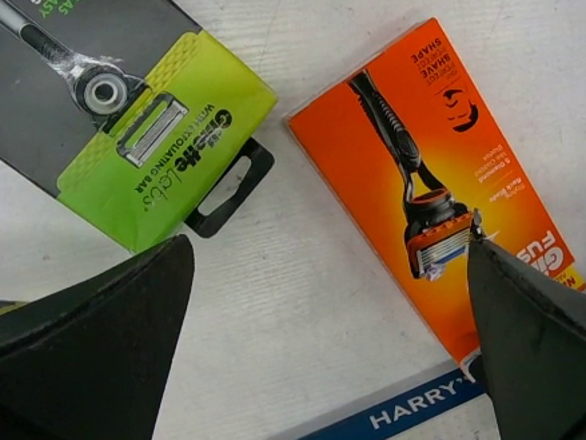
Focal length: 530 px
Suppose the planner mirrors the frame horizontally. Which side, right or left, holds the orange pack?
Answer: Left.
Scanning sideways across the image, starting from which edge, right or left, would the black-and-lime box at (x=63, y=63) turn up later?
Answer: Right.
